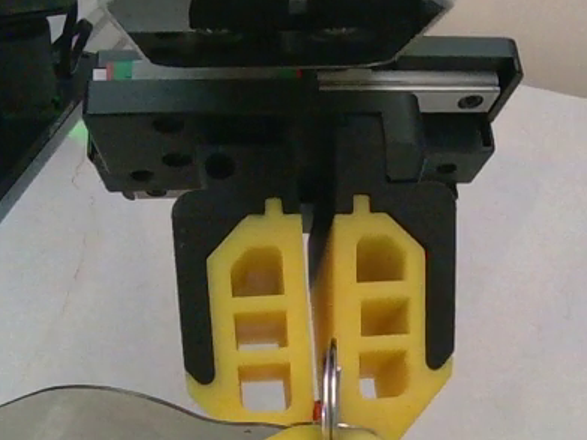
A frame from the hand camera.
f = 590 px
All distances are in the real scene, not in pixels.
The Euclidean distance from point [126, 300] to point [482, 205] measures 0.263m.
Along the camera's viewing axis, point [331, 240] is 0.123m out.
Depth-wise, of point [175, 8] and point [126, 300], the nearer is point [175, 8].
Seen from the camera, point [388, 165] lies at a depth of 0.123m.
